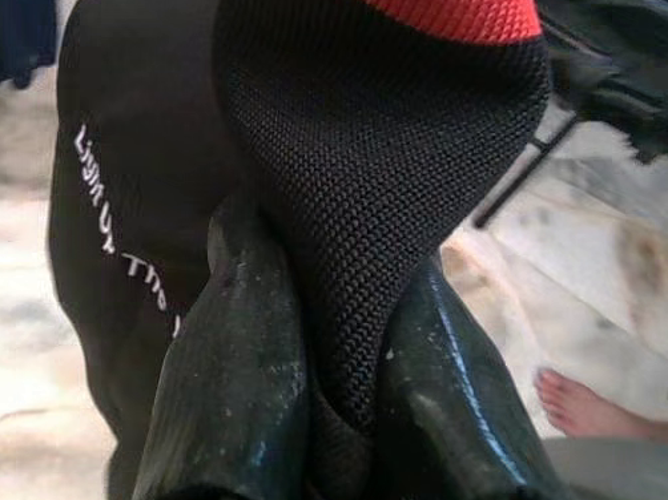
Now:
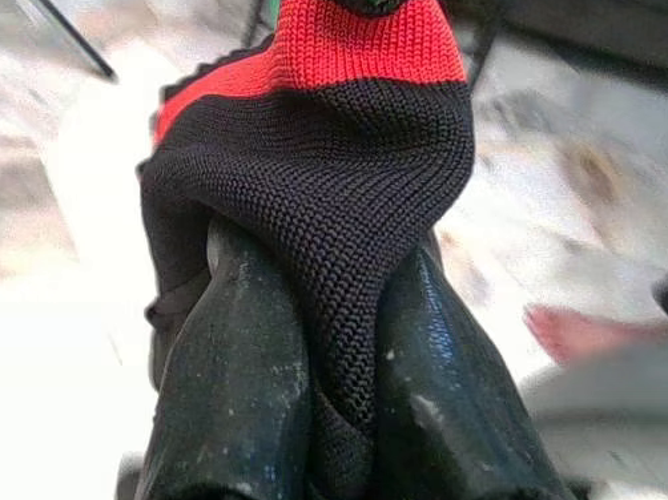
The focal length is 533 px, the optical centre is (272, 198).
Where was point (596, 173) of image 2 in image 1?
[651, 260]
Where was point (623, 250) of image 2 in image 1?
[653, 342]
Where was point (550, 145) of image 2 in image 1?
[613, 220]
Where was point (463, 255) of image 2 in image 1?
[492, 299]
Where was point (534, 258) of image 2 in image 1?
[562, 324]
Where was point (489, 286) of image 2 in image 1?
[510, 337]
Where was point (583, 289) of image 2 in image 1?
[601, 368]
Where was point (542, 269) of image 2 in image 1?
[566, 337]
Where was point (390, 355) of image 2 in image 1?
on the gripper
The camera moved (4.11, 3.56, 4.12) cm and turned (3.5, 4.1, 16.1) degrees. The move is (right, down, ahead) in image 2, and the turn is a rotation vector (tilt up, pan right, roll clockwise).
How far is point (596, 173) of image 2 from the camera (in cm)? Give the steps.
Match in image 1: (651, 260)
Lens distortion: small
With the camera's turn undone = (651, 260) rotated by (-3.5, -4.1, -16.1) degrees = (604, 191)
Shift in y = 191 - 173 = 18 px
Pixels from centre = 191 - 198 = -7 px
Depth = (focal length * move down - pixels from centre * move ahead) / shift = (533 * 3.56 - (-7) * 4.12) / 18 = (1897.48 - (-28.84)) / 18 = 1926.32 / 18 = 107.0 cm
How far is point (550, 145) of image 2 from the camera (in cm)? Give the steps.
Match in image 1: (613, 220)
Lens distortion: small
With the camera's turn undone = (613, 220) rotated by (-3.5, -4.1, -16.1) degrees = (559, 164)
Shift in y = 164 - 145 = 19 px
Pixels from centre = 164 - 198 = -34 px
Depth = (focal length * move down - pixels from centre * move ahead) / shift = (533 * 3.56 - (-34) * 4.12) / 19 = (1897.48 - (-140.08)) / 19 = 2037.56 / 19 = 107.2 cm
